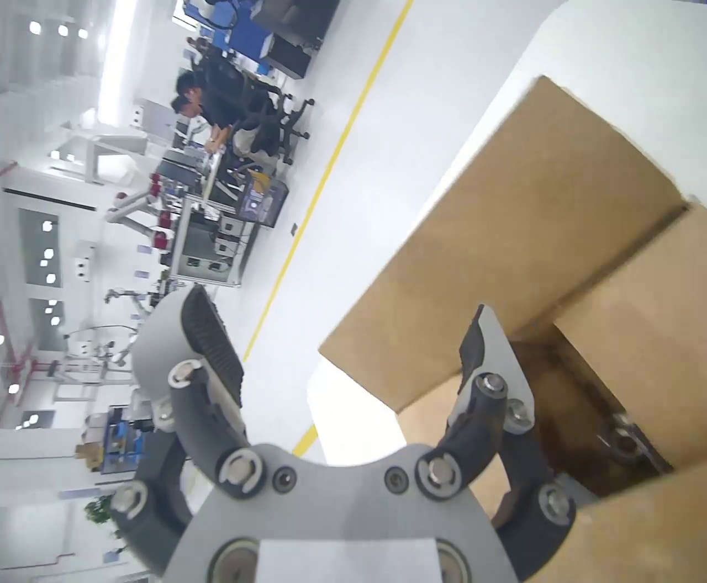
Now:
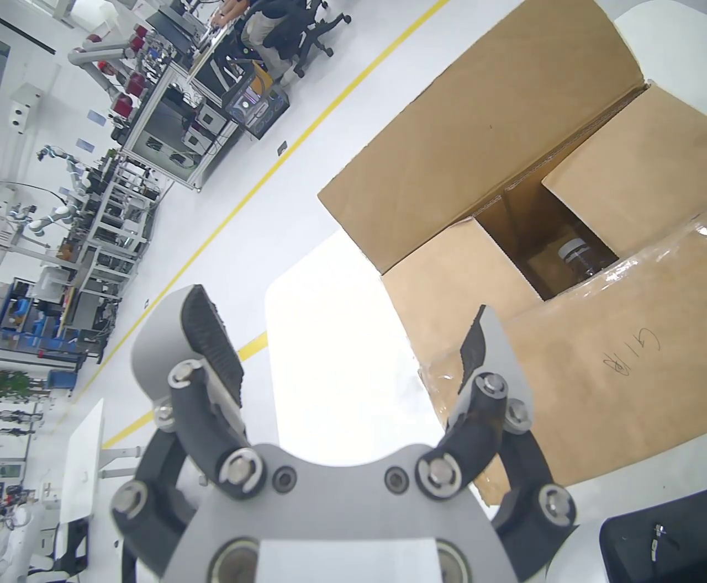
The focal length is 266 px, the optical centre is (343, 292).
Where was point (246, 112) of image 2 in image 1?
[257, 211]
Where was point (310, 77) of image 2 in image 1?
[298, 161]
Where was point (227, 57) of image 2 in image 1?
[229, 170]
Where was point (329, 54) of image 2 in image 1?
[306, 137]
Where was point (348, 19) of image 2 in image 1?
[311, 101]
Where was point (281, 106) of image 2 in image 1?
[283, 194]
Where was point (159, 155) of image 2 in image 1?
[200, 269]
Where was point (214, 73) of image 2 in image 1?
[221, 191]
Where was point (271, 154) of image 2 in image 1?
[287, 237]
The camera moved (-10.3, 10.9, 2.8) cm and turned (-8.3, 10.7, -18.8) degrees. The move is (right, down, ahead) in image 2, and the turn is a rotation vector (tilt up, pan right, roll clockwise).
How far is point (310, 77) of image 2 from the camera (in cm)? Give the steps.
Match in image 1: (298, 161)
Lens distortion: too large to triangulate
Estimated depth ~ 228.5 cm
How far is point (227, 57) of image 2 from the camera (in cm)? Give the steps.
Match in image 1: (229, 170)
Lens distortion: too large to triangulate
Estimated depth ~ 236.5 cm
